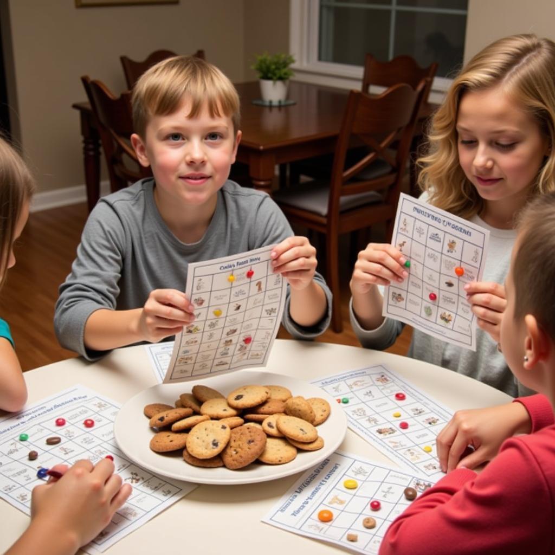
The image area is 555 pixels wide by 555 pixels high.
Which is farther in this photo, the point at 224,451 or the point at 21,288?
the point at 21,288

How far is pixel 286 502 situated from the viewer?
974 millimetres

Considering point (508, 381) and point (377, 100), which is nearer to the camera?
point (508, 381)

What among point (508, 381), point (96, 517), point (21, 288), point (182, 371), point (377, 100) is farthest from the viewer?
point (21, 288)

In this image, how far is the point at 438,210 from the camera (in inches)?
47.7

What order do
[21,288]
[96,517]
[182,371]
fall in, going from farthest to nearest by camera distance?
[21,288] > [182,371] > [96,517]

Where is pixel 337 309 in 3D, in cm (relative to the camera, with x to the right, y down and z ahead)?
(25, 13, 305)

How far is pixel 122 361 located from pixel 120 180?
237 cm

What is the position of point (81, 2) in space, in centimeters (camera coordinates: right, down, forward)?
(-119, -168, 439)

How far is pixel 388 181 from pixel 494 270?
1778mm

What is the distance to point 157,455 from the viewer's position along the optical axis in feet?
3.36

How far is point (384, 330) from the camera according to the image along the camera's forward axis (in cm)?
146

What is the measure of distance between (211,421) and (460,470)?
0.35m

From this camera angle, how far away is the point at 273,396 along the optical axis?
3.79ft

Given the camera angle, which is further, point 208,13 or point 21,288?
point 208,13

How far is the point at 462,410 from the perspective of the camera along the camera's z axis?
119 centimetres

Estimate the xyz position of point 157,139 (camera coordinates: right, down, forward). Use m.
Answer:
(-0.25, -0.29, 1.52)

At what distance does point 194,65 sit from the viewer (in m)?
1.54

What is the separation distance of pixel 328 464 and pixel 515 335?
0.36 metres

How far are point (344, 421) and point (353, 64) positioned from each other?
4.06m

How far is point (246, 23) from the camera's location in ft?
17.1

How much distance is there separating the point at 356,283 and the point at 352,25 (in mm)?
3753

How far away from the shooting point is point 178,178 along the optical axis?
1.51m
